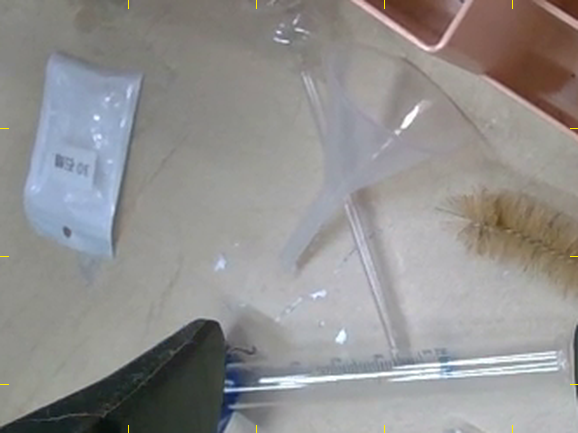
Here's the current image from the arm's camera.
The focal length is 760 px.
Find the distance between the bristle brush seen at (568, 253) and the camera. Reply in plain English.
The bristle brush seen at (568, 253) sits 28.4 cm from the camera.

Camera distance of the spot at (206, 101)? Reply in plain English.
The depth of the spot at (206, 101) is 37.1 cm.

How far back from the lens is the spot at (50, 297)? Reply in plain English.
The depth of the spot at (50, 297) is 43.1 cm.

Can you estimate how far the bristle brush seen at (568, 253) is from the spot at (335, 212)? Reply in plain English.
Straight-line distance, the spot at (335, 212) to the bristle brush seen at (568, 253): 10.4 cm.

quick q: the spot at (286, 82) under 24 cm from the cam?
nope

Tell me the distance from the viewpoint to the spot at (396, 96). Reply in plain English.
Seen from the camera, the spot at (396, 96) lies at a depth of 32.0 cm.

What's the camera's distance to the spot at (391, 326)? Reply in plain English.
The distance between the lens and the spot at (391, 326) is 32.5 cm.

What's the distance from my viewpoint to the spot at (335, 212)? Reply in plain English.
From the lens, the spot at (335, 212) is about 33.7 cm away.

